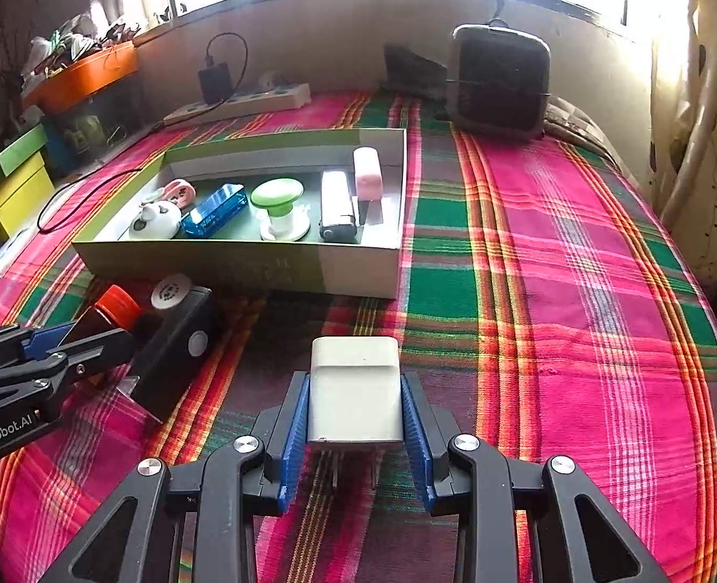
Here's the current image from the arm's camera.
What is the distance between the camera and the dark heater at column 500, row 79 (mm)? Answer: Measured from the camera, the dark heater at column 500, row 79 is 272 millimetres away.
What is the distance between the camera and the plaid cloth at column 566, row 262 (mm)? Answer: Measured from the camera, the plaid cloth at column 566, row 262 is 183 millimetres away.
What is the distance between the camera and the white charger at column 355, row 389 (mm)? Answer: Measured from the camera, the white charger at column 355, row 389 is 108 millimetres away.
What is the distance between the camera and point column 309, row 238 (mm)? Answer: Measured from the camera, point column 309, row 238 is 205 millimetres away.
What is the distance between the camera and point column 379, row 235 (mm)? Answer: Measured from the camera, point column 379, row 235 is 203 millimetres away.
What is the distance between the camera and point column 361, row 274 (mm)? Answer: Measured from the camera, point column 361, row 274 is 159 millimetres away.
